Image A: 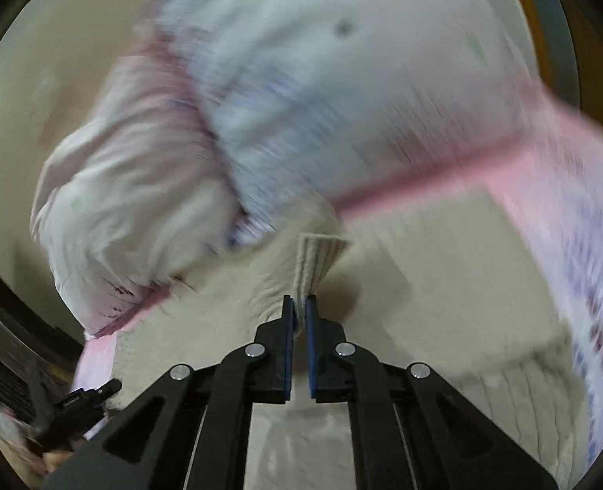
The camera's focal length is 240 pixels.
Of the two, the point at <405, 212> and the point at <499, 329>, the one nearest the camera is the point at <499, 329>.
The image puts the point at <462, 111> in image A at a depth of 159 millimetres.
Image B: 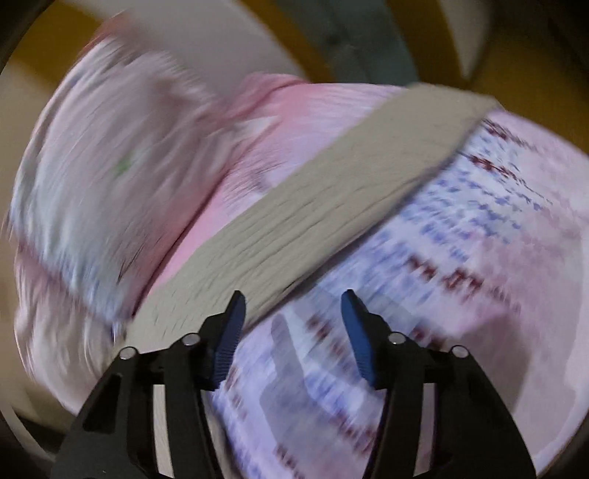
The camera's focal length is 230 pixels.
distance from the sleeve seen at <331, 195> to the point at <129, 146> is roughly 247 millimetres
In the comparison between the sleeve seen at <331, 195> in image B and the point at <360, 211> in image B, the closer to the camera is the point at <360, 211> in image B.
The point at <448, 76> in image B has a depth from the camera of 506 millimetres.
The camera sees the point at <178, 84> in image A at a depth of 214 millimetres.
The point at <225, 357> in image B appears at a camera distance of 82 millimetres.
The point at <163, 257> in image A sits 271 millimetres from the camera.
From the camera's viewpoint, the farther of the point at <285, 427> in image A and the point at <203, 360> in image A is the point at <203, 360> in image A.
